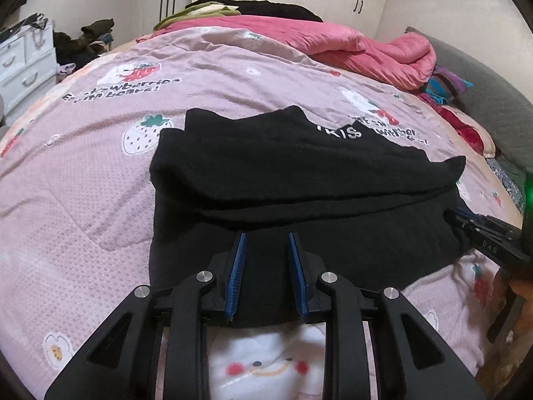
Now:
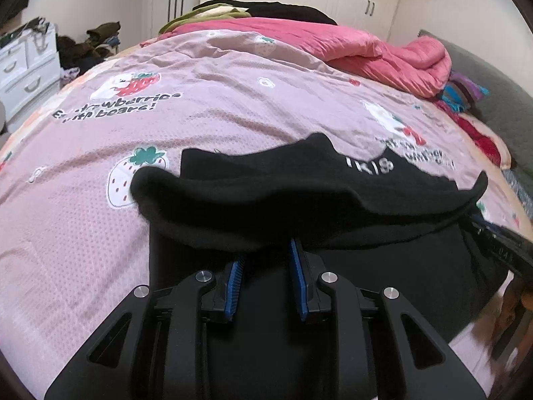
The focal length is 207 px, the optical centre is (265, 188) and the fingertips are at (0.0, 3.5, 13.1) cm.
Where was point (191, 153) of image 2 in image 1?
[194, 112]
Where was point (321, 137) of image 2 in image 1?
[296, 109]
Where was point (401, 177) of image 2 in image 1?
[369, 144]
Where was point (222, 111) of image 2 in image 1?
[215, 91]
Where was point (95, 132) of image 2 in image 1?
[107, 108]
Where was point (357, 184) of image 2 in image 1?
[328, 149]
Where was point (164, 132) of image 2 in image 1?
[169, 105]
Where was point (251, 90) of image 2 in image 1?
[239, 76]
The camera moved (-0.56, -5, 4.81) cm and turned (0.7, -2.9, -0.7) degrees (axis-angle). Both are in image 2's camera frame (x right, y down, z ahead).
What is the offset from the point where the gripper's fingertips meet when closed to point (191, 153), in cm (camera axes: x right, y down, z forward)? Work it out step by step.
Same point in image 1: (194, 112)
Lens distortion: too large to triangulate
Depth by eye ≈ 16.6 cm
Right of the camera ≈ -6.3 cm
Down from the camera ≈ -3.0 cm
From the fingertips = (right, down, depth) - fingertips = (-6.3, -3.0, 16.6) - (0.0, 3.5, 13.1) = (-6.3, -6.5, 3.5) cm
Would closing now pinch that exact spot? no
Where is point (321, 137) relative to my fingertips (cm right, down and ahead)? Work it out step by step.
Same point in image 1: (296, 109)
Lens distortion: too large to triangulate
Depth by eye ≈ 23.0 cm
Right of the camera ≈ 6.6 cm
Down from the camera ≈ -5.9 cm
From the fingertips = (right, down, depth) - fingertips = (6.6, -5.9, 23.0) - (0.0, 3.5, 13.1) = (6.6, -9.4, 9.9) cm
Would closing now pinch that exact spot? no
